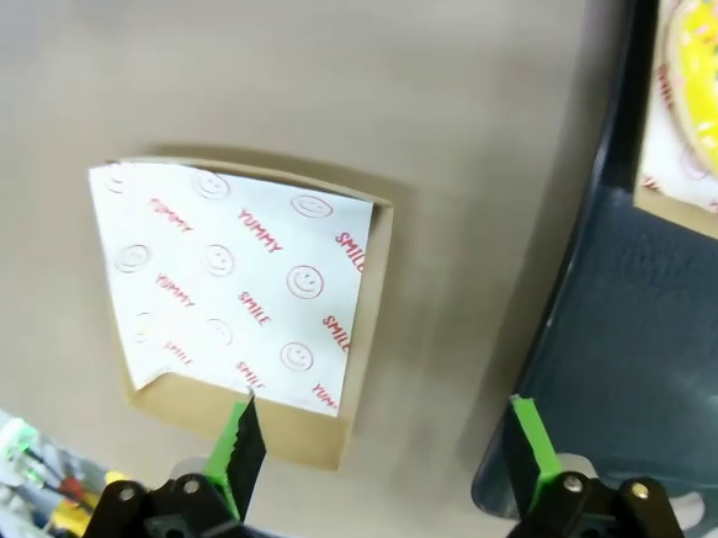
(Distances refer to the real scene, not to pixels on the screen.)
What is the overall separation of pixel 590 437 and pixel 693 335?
7.9cm

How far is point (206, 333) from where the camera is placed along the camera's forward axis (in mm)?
230

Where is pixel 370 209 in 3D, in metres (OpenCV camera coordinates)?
(0.005, -0.025, 0.191)

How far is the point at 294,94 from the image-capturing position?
0.182 m

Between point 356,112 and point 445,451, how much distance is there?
0.184 metres

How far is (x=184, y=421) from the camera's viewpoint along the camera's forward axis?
9.10 inches

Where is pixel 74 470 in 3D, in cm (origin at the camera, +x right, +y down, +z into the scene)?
(-44.6, 30.7, 54.5)

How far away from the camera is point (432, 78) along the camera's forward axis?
0.170m

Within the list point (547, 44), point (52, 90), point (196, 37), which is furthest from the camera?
point (52, 90)

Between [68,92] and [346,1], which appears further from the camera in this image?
[68,92]

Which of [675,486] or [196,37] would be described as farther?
[675,486]

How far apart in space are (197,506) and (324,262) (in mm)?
136

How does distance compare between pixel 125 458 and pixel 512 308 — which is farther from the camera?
pixel 125 458

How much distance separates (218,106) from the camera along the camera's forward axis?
18.9 cm

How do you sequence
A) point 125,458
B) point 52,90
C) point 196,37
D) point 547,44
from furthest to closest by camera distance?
point 125,458 > point 52,90 > point 196,37 > point 547,44

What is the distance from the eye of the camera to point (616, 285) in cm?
17.9

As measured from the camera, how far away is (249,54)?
179mm

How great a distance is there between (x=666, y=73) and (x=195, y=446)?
32.7 cm

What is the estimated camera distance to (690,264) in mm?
169

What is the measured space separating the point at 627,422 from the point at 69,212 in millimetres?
339

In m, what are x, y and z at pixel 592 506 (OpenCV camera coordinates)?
(0.054, 0.055, 0.083)

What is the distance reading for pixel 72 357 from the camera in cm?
26.6

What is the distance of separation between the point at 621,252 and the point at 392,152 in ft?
0.362
